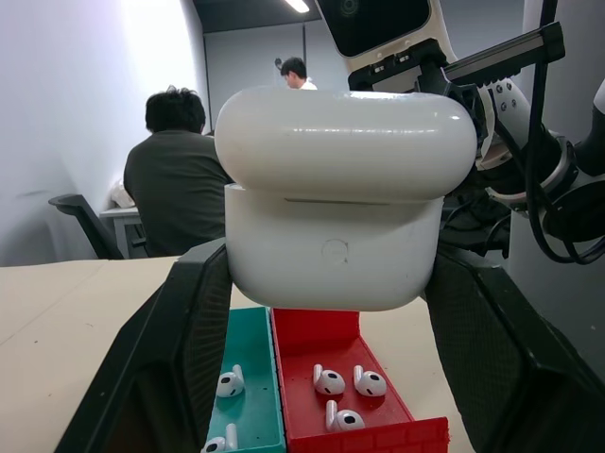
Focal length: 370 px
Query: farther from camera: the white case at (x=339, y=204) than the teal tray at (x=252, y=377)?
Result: No.
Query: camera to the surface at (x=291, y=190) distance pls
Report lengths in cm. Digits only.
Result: 7.8
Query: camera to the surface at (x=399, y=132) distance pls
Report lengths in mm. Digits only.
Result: 71
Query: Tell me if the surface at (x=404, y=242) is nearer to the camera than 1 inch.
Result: No.
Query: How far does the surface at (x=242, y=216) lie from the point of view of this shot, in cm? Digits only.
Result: 8.7
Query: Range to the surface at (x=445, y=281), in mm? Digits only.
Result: 87
